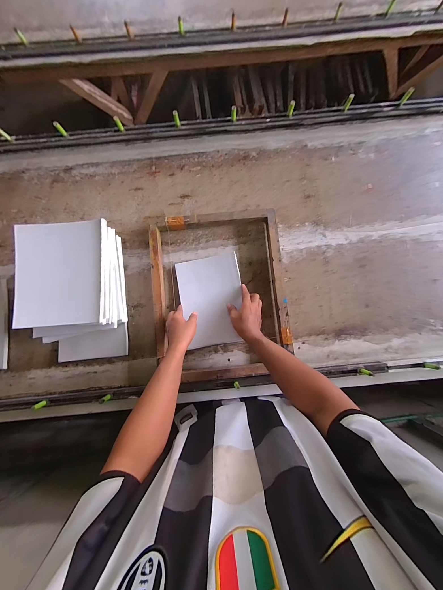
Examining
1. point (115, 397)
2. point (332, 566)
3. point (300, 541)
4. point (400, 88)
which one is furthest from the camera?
point (400, 88)

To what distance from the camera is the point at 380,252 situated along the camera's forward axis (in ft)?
2.258

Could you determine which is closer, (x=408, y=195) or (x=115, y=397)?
(x=115, y=397)

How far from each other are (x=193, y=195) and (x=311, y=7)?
80.2 centimetres

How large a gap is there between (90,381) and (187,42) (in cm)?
118.7

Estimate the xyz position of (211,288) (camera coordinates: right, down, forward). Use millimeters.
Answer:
(-32, -22, 710)

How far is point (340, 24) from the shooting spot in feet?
2.508

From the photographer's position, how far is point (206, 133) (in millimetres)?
734

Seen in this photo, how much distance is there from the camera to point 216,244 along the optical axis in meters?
0.711

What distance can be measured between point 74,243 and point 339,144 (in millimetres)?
871

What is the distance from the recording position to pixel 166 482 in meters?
0.297

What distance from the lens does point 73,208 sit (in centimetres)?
72.5

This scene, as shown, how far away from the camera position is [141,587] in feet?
0.627

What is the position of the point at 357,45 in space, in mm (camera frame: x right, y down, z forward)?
(497, -913, 793)

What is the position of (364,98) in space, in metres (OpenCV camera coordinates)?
(0.771, -1.060, 1.165)

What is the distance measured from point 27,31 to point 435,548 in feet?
5.015

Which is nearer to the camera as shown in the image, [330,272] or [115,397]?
[115,397]

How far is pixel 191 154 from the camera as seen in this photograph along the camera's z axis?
2.432 feet

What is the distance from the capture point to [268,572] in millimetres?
187

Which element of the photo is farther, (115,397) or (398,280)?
(398,280)

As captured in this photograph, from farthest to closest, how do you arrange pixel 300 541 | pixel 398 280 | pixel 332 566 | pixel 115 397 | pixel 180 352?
1. pixel 398 280
2. pixel 115 397
3. pixel 180 352
4. pixel 300 541
5. pixel 332 566

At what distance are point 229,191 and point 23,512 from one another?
46.28 inches

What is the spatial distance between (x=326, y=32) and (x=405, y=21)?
10.10 inches
